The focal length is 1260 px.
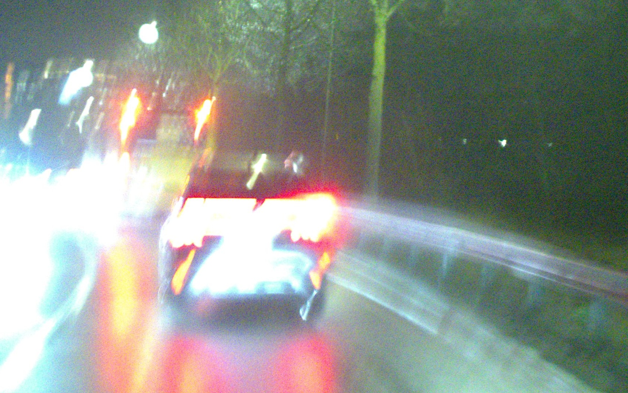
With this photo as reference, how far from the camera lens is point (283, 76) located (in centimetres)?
3724

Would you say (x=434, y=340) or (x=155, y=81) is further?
(x=155, y=81)

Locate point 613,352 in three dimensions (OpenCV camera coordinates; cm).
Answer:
(236, 121, 993)

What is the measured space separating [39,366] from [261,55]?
27.5 meters

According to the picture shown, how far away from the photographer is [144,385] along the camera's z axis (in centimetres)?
892

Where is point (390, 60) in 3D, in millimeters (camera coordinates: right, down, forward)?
(1530, -2690, 25083)

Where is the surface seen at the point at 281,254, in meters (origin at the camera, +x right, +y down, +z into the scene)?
(-0.32, 0.57, 12.40)

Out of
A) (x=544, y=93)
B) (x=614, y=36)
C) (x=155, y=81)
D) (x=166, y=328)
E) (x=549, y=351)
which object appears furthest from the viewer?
(x=155, y=81)

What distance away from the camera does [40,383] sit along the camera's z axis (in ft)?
29.8

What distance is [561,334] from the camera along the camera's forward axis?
427 inches

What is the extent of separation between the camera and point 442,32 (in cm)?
2686

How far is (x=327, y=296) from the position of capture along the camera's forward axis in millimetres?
12452

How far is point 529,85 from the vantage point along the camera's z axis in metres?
37.8

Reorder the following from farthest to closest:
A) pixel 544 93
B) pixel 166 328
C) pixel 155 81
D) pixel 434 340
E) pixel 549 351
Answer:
pixel 155 81, pixel 544 93, pixel 166 328, pixel 434 340, pixel 549 351

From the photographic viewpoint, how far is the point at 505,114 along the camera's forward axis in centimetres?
3872

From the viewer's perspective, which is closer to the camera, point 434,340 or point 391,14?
point 434,340

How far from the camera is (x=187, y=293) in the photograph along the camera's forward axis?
1230 cm

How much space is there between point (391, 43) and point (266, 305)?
13.4m

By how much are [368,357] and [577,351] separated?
1698mm

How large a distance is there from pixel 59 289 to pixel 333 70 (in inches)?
964

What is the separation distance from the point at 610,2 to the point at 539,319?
106 ft

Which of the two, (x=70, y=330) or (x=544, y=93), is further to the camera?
(x=544, y=93)

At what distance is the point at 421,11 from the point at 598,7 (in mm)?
20750
